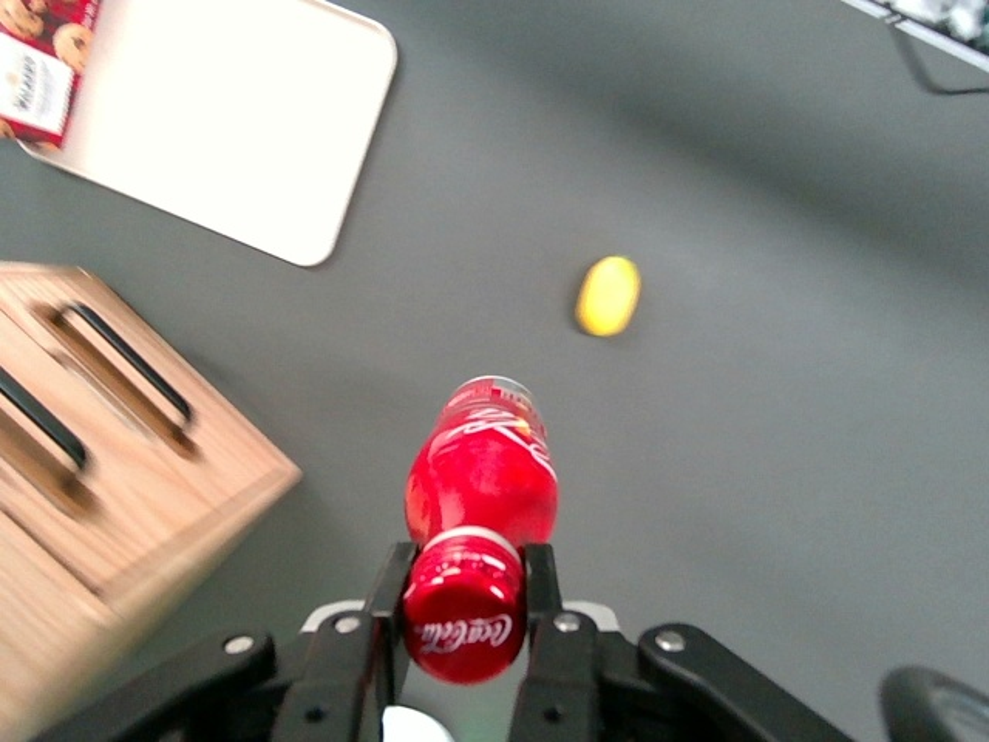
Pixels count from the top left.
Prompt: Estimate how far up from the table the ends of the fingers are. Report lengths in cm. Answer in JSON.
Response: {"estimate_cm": 51.6}

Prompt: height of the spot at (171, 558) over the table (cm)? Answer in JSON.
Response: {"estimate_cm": 24.8}

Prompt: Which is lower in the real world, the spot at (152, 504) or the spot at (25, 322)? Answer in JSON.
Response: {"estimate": "spot at (25, 322)"}

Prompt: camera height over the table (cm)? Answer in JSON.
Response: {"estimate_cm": 66.1}

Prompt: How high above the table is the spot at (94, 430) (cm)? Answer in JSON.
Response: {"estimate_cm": 19.9}

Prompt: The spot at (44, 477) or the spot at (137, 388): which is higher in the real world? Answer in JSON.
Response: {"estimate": "spot at (44, 477)"}

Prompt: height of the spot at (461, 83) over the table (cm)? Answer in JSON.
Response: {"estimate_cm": 0.0}

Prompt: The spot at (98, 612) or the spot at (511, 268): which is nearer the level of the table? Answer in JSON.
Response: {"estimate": "spot at (511, 268)"}

